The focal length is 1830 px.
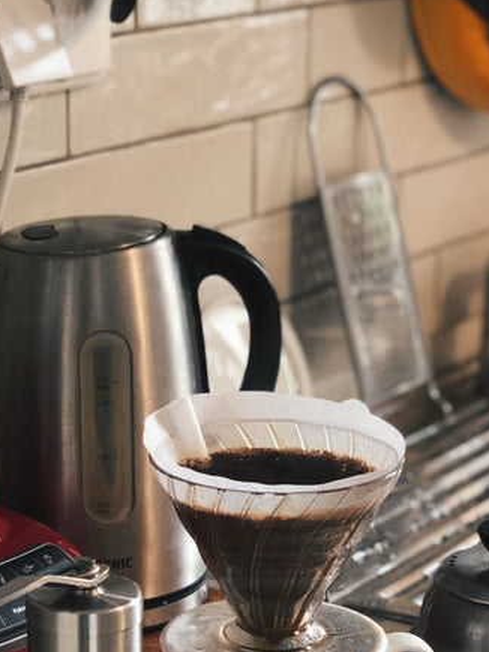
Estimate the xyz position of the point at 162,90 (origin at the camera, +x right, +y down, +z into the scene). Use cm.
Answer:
(-7, -20, 163)

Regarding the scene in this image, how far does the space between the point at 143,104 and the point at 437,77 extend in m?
0.49

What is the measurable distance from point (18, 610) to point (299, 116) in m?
0.81

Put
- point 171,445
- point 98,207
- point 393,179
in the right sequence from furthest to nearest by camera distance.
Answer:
point 393,179 > point 98,207 > point 171,445

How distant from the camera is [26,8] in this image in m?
1.45

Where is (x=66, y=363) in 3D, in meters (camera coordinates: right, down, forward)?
(-0.12, 0.03, 1.24)

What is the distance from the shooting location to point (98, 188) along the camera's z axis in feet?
5.17

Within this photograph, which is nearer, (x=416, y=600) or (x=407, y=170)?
(x=416, y=600)

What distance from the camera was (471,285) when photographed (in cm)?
214

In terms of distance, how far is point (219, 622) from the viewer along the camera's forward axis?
1009 mm

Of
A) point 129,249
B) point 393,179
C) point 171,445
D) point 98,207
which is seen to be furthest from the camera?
point 393,179

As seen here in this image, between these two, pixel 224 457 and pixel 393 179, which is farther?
pixel 393 179

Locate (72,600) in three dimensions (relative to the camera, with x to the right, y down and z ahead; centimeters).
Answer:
(-8, 13, 84)

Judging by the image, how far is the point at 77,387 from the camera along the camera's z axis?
49.0 inches

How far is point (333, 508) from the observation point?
91 centimetres

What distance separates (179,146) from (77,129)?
14 cm

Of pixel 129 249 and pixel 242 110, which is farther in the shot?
pixel 242 110

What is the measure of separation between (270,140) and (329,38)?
13 cm

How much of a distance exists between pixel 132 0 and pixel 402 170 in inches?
20.8

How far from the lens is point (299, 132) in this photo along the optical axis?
1814mm

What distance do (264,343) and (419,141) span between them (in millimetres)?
724

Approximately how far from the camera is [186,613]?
3.34 ft

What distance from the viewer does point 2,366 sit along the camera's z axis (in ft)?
4.17
